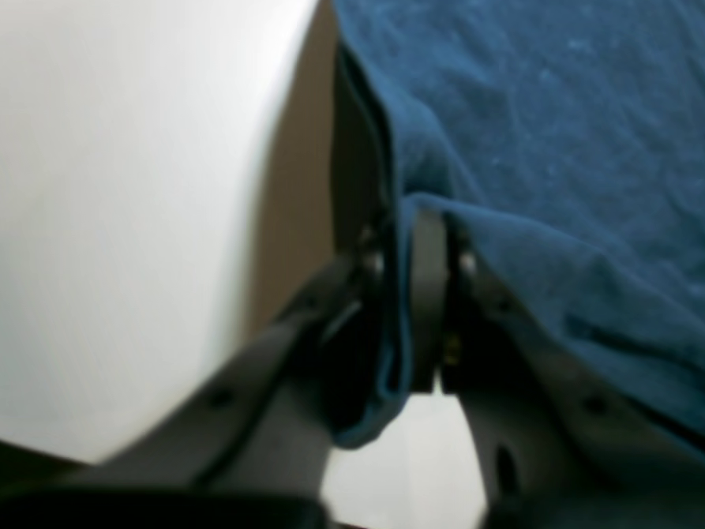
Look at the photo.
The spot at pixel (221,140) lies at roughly 164 millimetres from the camera.
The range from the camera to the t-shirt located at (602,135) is 214 millimetres.
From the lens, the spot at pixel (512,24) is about 200 millimetres away.
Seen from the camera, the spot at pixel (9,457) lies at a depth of 148 millimetres.
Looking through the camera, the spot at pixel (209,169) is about 163 millimetres away.
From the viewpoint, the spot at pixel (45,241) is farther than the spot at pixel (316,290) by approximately 60 millimetres.
